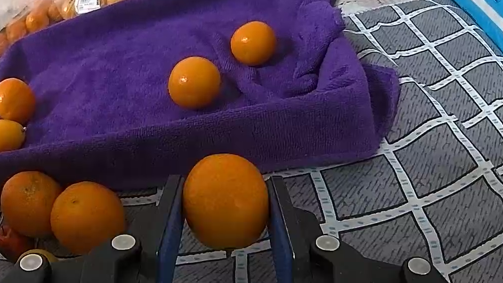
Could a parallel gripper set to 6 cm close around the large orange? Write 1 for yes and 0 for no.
1
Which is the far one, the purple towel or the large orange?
the purple towel
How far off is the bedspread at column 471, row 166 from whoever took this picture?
about 12 cm
